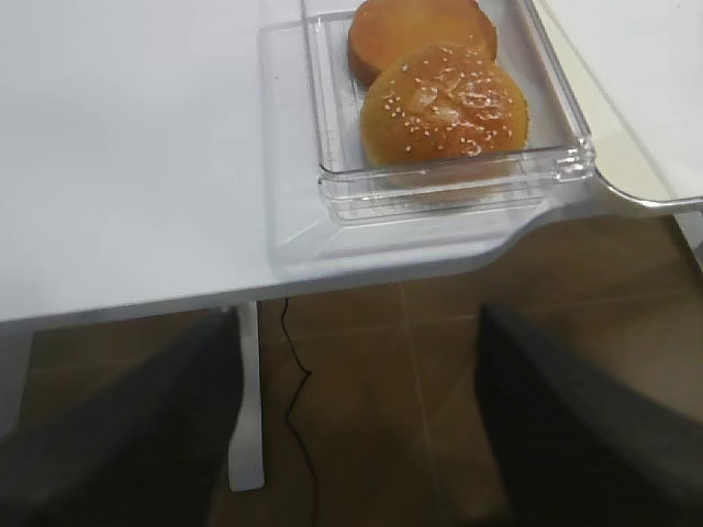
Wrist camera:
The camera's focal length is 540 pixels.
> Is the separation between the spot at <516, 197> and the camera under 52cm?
Yes
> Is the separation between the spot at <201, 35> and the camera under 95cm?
Yes
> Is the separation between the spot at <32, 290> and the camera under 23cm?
No
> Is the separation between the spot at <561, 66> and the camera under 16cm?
No
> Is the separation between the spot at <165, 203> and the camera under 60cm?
Yes
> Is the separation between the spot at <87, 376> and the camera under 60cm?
No
